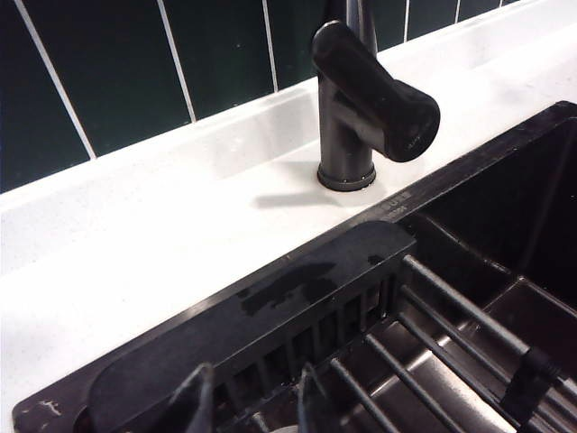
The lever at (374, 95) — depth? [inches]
8.6
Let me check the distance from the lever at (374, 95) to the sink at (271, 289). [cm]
12.7
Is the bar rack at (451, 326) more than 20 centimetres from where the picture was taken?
Yes.
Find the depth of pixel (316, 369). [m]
0.284
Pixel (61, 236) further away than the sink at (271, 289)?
Yes.
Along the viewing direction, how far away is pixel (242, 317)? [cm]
23.8
